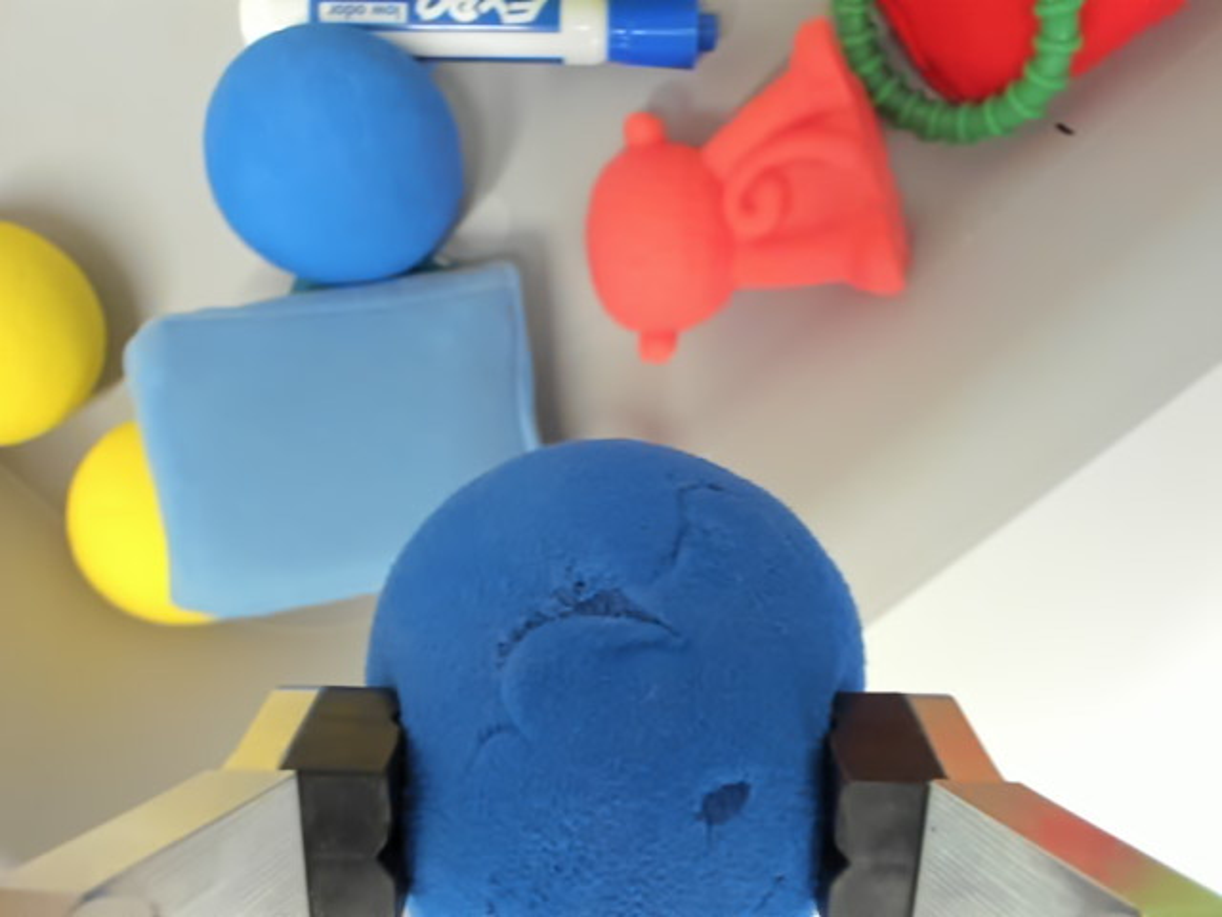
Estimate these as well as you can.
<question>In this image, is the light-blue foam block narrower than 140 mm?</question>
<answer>yep</answer>
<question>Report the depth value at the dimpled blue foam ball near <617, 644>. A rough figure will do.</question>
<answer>roughly 95 mm</answer>
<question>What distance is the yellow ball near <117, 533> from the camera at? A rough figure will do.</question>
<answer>roughly 252 mm</answer>
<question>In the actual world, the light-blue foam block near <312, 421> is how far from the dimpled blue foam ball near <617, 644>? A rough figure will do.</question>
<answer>roughly 161 mm</answer>
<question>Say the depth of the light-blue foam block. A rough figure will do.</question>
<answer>roughly 235 mm</answer>
